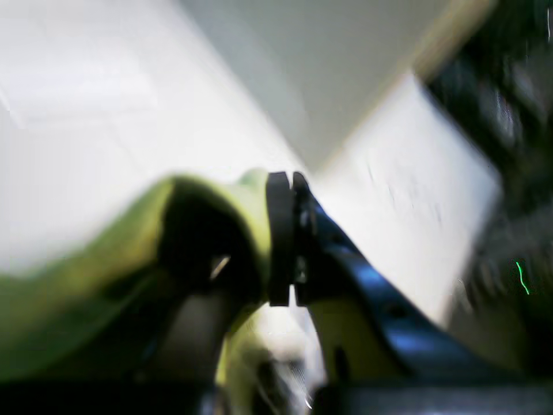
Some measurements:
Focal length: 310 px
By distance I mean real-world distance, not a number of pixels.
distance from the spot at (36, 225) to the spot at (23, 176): 73 millimetres.
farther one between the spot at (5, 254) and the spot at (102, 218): The spot at (102, 218).
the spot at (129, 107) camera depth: 526 millimetres.
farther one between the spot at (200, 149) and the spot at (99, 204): The spot at (200, 149).
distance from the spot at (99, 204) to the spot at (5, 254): 116 millimetres.
